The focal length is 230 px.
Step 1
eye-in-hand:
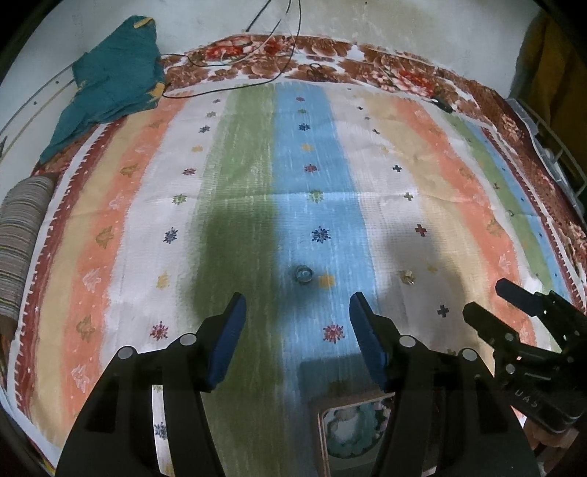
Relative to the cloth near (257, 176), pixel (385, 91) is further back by 0.209 m.
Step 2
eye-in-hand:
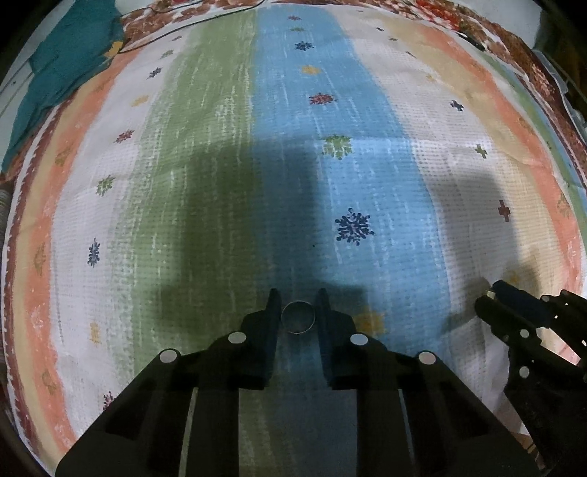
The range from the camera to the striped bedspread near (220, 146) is 0.148 m.
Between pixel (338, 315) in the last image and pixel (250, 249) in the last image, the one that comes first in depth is pixel (338, 315) in the last image.
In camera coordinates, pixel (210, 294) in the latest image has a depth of 0.118 m.
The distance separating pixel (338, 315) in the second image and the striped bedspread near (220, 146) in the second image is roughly 0.137 m.
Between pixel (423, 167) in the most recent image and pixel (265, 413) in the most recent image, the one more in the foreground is pixel (265, 413) in the most recent image.
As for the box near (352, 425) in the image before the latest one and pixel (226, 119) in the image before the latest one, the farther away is pixel (226, 119) in the image before the latest one.
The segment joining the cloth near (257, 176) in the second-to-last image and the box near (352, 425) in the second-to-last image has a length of 0.336 m.
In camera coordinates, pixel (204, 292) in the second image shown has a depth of 0.118 m.
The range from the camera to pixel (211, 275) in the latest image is 0.122 m.
